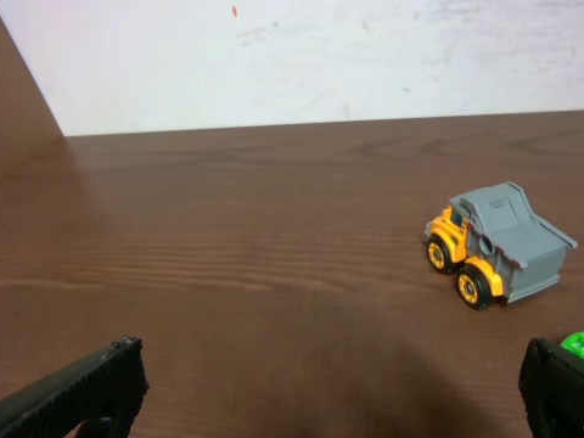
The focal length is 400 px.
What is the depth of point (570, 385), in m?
0.076
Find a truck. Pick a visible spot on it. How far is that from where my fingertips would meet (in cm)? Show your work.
Where the fingertips would meet: pixel (322, 359), depth ≈ 9.5 cm
Truck: pixel (495, 245), depth ≈ 26.6 cm
Ahead = object depth − fingertip depth = 26.6 − 9.5 = 17.1 cm
Right of the fingertips ≈ 11.5 cm
Down from the fingertips ≈ -1.7 cm
Distance = √(ahead² + right² + down²) = √(17.1² + 11.5² + (-1.7)²) = 20.7 cm
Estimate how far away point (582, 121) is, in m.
0.532
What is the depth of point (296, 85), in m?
0.583
